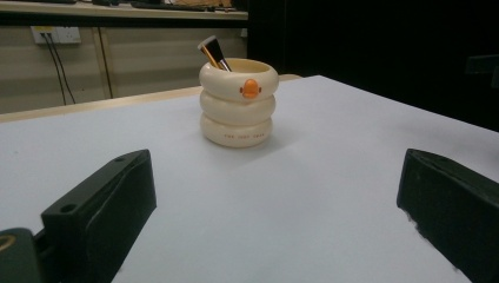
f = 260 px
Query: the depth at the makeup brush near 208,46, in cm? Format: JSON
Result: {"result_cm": 31.9}
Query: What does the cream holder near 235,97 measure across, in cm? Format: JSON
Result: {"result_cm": 9.5}
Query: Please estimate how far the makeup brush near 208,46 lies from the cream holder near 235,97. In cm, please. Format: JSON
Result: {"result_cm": 7.9}
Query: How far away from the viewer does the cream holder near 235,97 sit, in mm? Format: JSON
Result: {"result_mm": 297}
